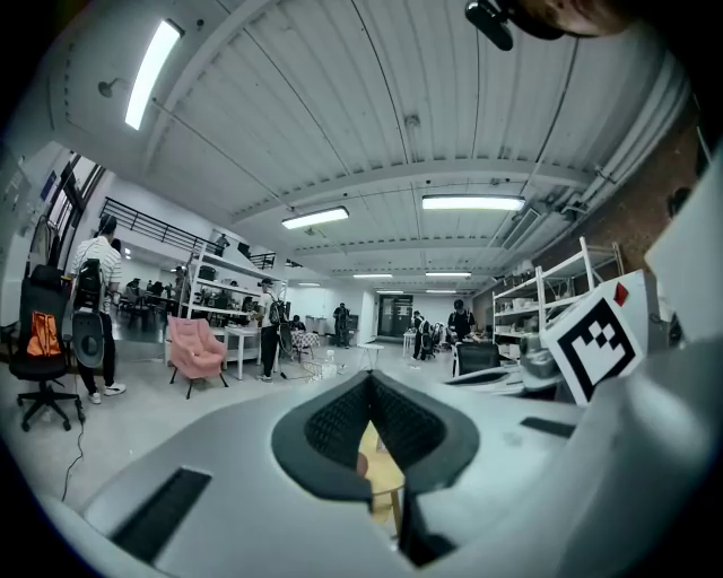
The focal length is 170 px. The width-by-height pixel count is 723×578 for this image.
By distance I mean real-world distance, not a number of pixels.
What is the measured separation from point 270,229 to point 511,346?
218.08 inches

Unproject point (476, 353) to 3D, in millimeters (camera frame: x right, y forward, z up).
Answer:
(1145, 1488, -680)

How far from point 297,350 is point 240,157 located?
3757mm

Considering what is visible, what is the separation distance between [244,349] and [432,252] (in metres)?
4.764

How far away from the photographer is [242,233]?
3.297 metres

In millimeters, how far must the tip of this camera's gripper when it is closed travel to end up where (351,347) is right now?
5373

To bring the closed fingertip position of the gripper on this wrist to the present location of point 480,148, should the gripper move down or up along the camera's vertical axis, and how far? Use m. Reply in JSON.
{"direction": "up", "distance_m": 1.498}

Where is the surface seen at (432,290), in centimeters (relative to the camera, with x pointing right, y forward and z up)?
(200.9, 479.9, -10.0)

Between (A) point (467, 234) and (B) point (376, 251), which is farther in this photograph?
(B) point (376, 251)

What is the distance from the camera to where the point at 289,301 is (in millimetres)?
5915

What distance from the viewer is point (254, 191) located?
7.327 feet

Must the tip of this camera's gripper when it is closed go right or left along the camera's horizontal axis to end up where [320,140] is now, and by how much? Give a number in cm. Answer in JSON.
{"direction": "left", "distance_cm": 46.9}

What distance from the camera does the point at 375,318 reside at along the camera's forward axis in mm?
5436

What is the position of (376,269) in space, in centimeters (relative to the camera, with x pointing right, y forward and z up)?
(41.6, 535.6, 57.5)

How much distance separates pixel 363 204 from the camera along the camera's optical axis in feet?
8.322

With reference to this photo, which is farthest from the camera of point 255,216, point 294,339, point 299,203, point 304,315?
point 304,315

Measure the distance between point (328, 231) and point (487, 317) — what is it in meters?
4.920

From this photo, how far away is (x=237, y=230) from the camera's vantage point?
3.195 metres

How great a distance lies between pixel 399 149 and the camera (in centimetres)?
151.0

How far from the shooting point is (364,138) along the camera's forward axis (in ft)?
4.655

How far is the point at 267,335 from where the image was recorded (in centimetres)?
238.6

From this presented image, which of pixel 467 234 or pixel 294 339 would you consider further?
pixel 294 339

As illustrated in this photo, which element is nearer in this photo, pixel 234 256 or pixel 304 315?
pixel 304 315

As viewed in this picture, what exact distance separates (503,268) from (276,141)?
19.119 feet

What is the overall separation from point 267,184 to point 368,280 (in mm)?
3696

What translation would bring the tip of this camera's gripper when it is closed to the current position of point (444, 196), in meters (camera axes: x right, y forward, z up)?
(0.892, 1.556, 1.062)

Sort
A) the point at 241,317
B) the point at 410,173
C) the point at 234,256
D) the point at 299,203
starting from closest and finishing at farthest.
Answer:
1. the point at 410,173
2. the point at 299,203
3. the point at 241,317
4. the point at 234,256
